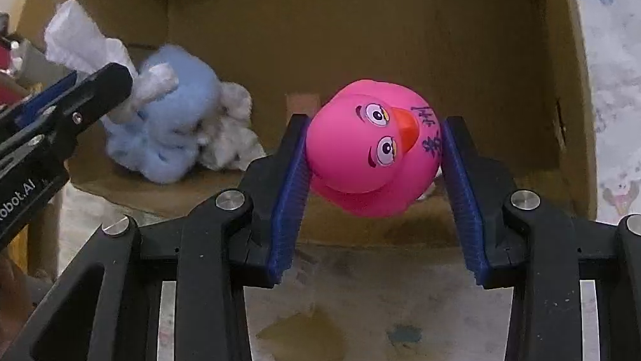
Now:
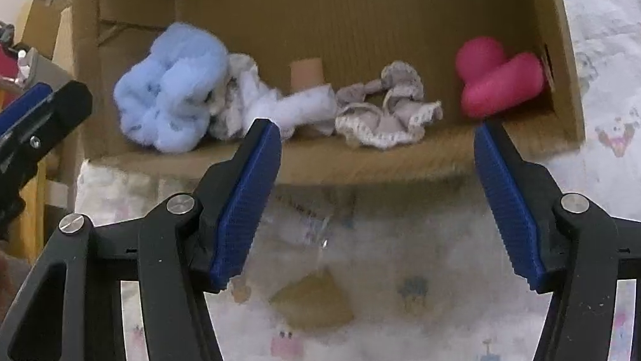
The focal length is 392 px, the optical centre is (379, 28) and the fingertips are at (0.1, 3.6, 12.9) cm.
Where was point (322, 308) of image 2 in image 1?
[311, 346]
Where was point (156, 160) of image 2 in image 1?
[141, 192]
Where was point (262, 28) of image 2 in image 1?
[256, 58]
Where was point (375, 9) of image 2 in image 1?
[378, 45]
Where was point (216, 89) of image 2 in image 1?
[206, 119]
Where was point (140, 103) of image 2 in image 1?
[127, 129]
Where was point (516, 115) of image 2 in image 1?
[521, 169]
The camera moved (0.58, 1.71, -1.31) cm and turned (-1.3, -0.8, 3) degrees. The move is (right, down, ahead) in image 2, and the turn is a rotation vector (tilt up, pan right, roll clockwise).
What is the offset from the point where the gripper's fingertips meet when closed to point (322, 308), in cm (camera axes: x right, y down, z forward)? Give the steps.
In image 1: (311, 346)
Lens distortion: too large to triangulate
Depth by eye ≈ 17.4 cm
Right of the camera ≈ -3.1 cm
Down from the camera ≈ 15.4 cm
Offset = (right, down, depth) - fingertips = (-3.1, 15.4, 17.4) - (0.1, 3.6, 12.9) = (-3.2, 11.8, 4.5) cm
If I closed now, would that point be between the fingertips? no
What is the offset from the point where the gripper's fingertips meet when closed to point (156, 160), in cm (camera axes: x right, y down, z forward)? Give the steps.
In image 1: (141, 192)
Lens distortion: too large to triangulate
Depth by eye ≈ 20.1 cm
Right of the camera ≈ -13.6 cm
Down from the camera ≈ 8.0 cm
Offset = (right, down, depth) - fingertips = (-13.6, 8.0, 20.1) - (0.1, 3.6, 12.9) = (-13.7, 4.4, 7.2) cm
If I closed now, would that point be between the fingertips? no
